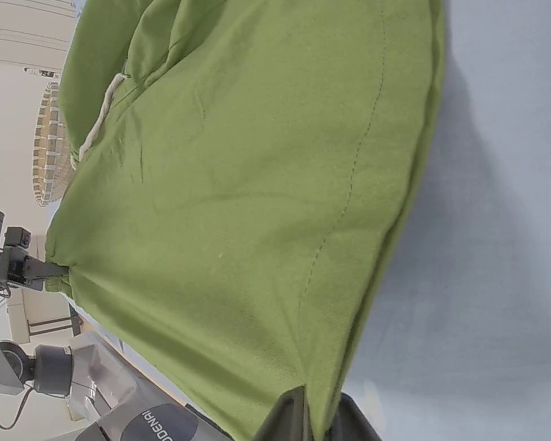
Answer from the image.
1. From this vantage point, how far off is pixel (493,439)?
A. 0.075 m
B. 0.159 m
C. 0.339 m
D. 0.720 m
A
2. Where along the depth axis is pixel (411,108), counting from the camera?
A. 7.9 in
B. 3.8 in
B
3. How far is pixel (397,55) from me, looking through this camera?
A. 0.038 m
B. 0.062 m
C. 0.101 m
C
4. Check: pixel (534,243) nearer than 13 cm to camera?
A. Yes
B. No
A
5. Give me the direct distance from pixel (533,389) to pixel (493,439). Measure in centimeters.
2.7 cm
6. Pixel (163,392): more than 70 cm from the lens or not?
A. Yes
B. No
B
